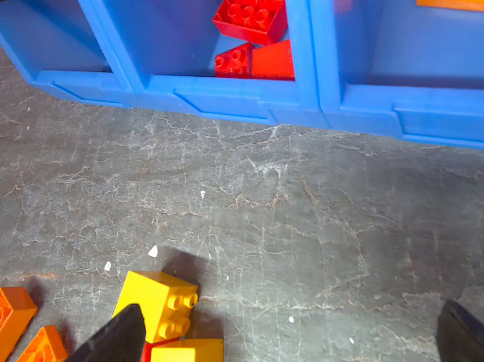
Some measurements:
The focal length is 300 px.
1. To close the horizontal gap between the red lego seen at (233, 63) and the gripper by moving only the red lego seen at (233, 63), should it be shifted right or left?
right
2. Viewed upside down, would the red lego seen at (233, 63) look higher in the photo than the orange brick seen at (1, 327)?
no
3. Would pulling the red lego seen at (233, 63) toward the orange brick seen at (1, 327) mean dragging it to the left in the image?
yes
4. Shove the orange brick seen at (1, 327) toward the yellow lego seen at (164, 295): does it go left or right in this picture?
right
